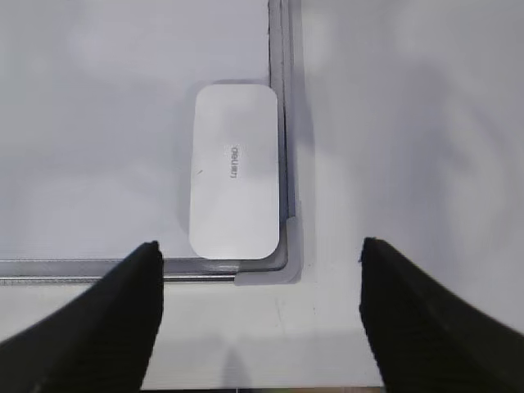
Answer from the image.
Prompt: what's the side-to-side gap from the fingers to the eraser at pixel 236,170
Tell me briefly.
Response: Looks like 14 mm left.

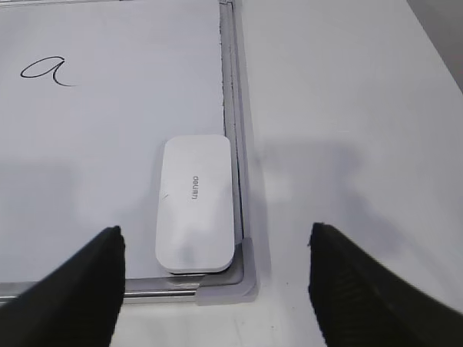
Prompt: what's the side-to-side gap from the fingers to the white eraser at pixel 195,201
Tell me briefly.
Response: Looks like 14 mm left.

